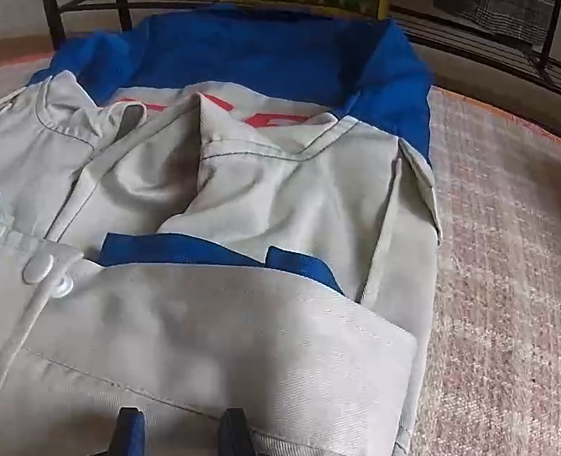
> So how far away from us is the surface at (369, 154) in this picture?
9.0 in
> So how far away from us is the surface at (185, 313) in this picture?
5.2 in
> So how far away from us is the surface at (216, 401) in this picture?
4.5 in
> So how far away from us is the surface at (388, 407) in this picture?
5.0 in
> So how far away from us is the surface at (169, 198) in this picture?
7.9 in
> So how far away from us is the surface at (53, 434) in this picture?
4.2 in
